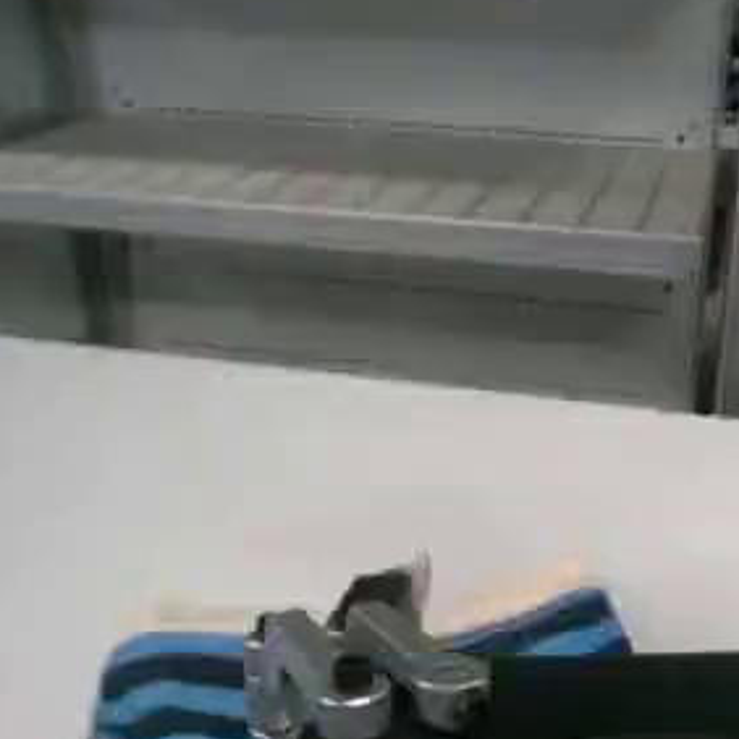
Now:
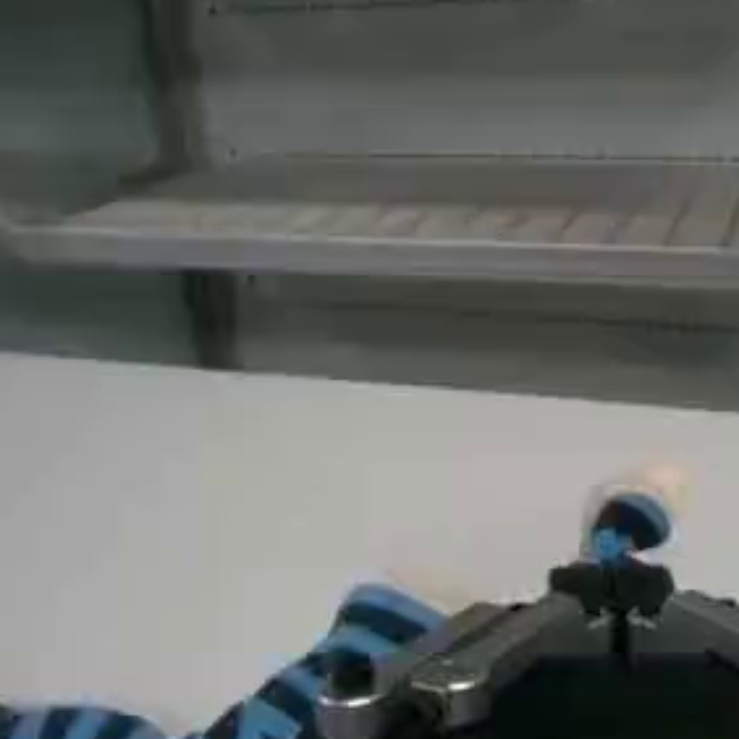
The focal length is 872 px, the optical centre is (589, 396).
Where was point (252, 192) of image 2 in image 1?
[147, 148]
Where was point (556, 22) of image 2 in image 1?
out of view
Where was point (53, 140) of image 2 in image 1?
out of view
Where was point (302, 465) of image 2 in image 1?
[185, 453]
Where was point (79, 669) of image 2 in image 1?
out of view
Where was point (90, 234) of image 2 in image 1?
out of view
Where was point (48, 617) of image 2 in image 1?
out of view
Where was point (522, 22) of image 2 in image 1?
out of view
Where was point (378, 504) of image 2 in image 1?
[265, 498]
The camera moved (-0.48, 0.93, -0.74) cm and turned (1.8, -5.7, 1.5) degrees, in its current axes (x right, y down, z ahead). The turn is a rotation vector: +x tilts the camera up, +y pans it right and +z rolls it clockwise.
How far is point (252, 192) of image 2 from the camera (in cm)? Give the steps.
Same point in image 1: (147, 148)
Lens distortion: small
Corrected for the turn = (147, 148) rotated by (-1.8, 5.7, -1.5) degrees = (249, 197)
Parallax in y = 197 − 192 = 5 px, too small to triangulate
Depth ≈ 112.1 cm
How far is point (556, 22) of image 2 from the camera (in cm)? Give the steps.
Same point in image 1: out of view, so can't triangulate
Depth ≈ 111.1 cm
